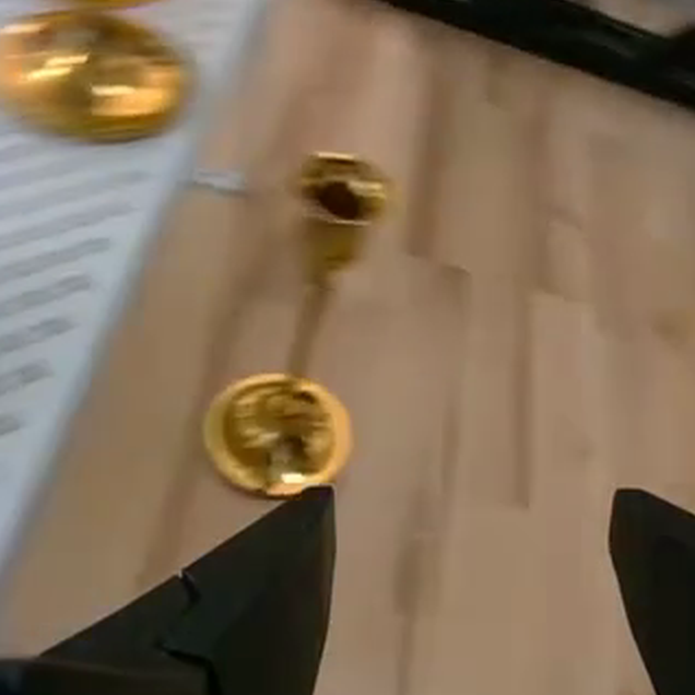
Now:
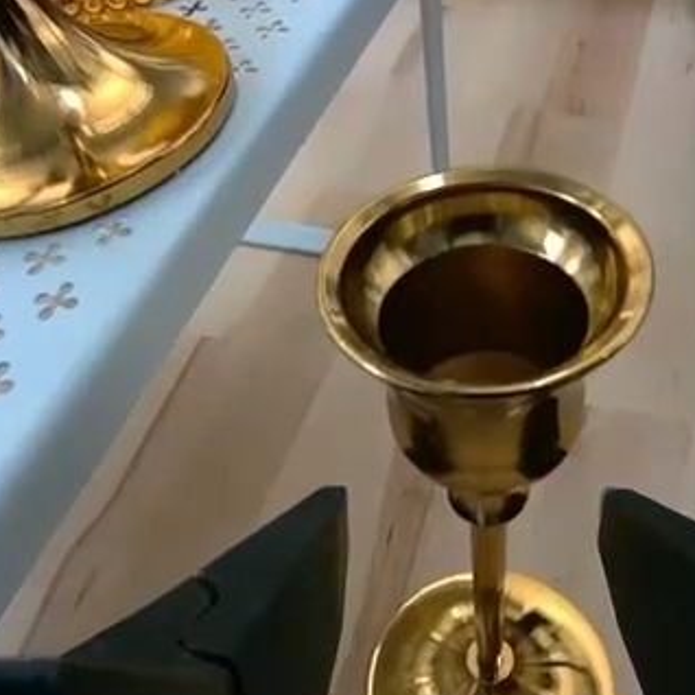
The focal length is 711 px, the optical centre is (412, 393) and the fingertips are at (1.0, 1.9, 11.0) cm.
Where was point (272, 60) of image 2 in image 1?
[202, 63]
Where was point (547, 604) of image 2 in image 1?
[315, 390]
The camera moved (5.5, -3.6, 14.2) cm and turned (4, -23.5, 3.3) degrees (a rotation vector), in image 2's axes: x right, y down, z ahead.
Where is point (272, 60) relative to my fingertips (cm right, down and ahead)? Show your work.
Match in image 1: (202, 63)
Lens distortion: small
Without the rotation = (202, 63) rotated by (-4, 23.5, -3.3) degrees = (485, 137)
Parallax in x = 485 - 272 = 213 px
Pixels from centre = 485 - 412 = 73 px
Depth = (focal length * move right - pixels from centre * move ahead) / parallax = (711 * 5.5 - 73 * 14.2) / 213 = (3910.5 - 1036.6) / 213 = 2873.9 / 213 = 13.5 cm
Right of the camera = (x - centre x) * depth / focal length = (272 - 412) * 13.5 / 711 = -2.7 cm
Down from the camera = (y - centre y) * depth / focal length = (60 - 393) * 13.5 / 711 = -6.3 cm
From the fingertips = (right, down, depth) - fingertips = (-2.7, -6.3, 13.5) - (1.0, 1.9, 11.0) = (-3.7, -8.2, 2.5) cm
Would the fingertips close on that exact spot? no
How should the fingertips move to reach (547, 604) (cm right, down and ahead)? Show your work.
Match in image 1: (315, 390)
Lens distortion: small
Without the rotation = (315, 390) rotated by (-4, 23.5, -3.3) degrees = (614, 438)
Parallax in y = 438 - 604 = -166 px
Pixels from centre = 438 - 393 = 45 px
Depth = (focal length * move down - pixels from centre * move ahead) / parallax = (711 * (-3.6) - 45 * 14.2) / (-166) = (-2559.6 - 639) / (-166) = -3198.6 / (-166) = 19.3 cm
Right of the camera = (x - centre x) * depth / focal length = (547 - 412) * 19.3 / 711 = 3.7 cm
Down from the camera = (y - centre y) * depth / focal length = (604 - 393) * 19.3 / 711 = 5.7 cm
From the fingertips = (right, down, depth) - fingertips = (3.7, 5.7, 19.3) - (1.0, 1.9, 11.0) = (2.7, 3.8, 8.3) cm
Would the fingertips close on that exact spot? no
